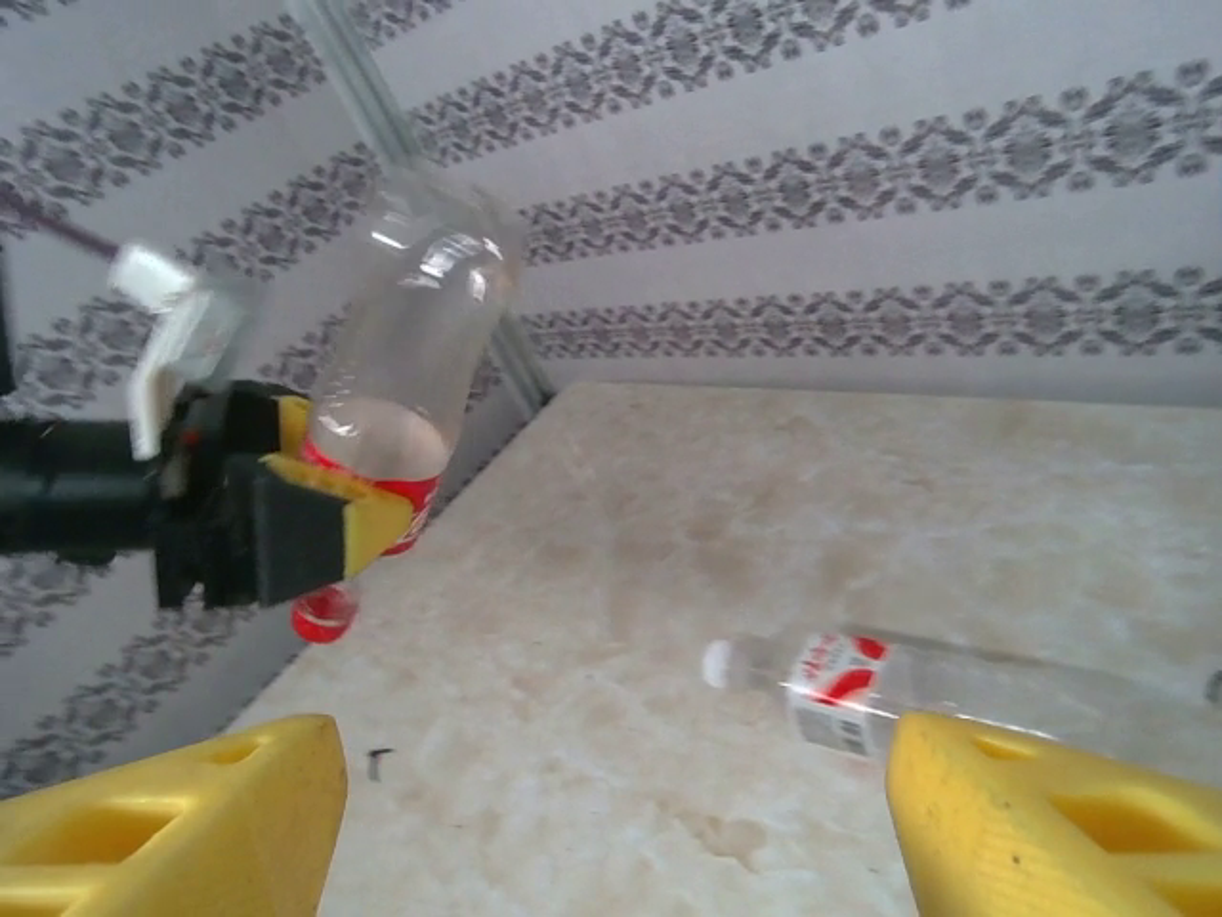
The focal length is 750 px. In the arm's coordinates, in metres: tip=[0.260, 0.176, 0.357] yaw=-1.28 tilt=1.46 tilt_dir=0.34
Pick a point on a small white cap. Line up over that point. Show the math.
Small white cap: at (715, 667)
Going straight down, the gripper lands: below the image
Offset right in the image ~ -0.058 m
Offset up in the image ~ 0.281 m
Image right, in the arm's axes = (cos(yaw), sin(yaw)) = (cos(-1.28), sin(-1.28)) = (0.287, -0.958)
Image up, in the arm's axes = (-sin(yaw), cos(yaw)) = (0.958, 0.287)
Move = offset right * image right + offset up * image up = -0.058 * (0.287, -0.958) + 0.281 * (0.958, 0.287) = (0.253, 0.136) m
Goal = tip + move = (0.260, 0.176) + (0.253, 0.136) = (0.513, 0.312) m
Distance to move = sqrt(0.253**2 + 0.136**2) = 0.287 m
Lined up already (within 0.02 m)? 0.287 >= 0.02, so no
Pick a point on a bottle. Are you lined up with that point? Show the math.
Bottle: at (440, 253)
Going straight down, the gripper lands: below the image
Offset right in the image ~ -0.070 m
Offset up in the image ~ 0.245 m
Image right, in the arm's axes = (cos(yaw), sin(yaw)) = (cos(-1.28), sin(-1.28)) = (0.287, -0.958)
Image up, in the arm's axes = (-sin(yaw), cos(yaw)) = (0.958, 0.287)
Move = offset right * image right + offset up * image up = -0.070 * (0.287, -0.958) + 0.245 * (0.958, 0.287) = (0.215, 0.137) m
Goal = tip + move = (0.260, 0.176) + (0.215, 0.137) = (0.475, 0.313) m
Distance to move = sqrt(0.215**2 + 0.137**2) = 0.255 m
Lined up (within 0.02 m)? 0.255 >= 0.02, so no
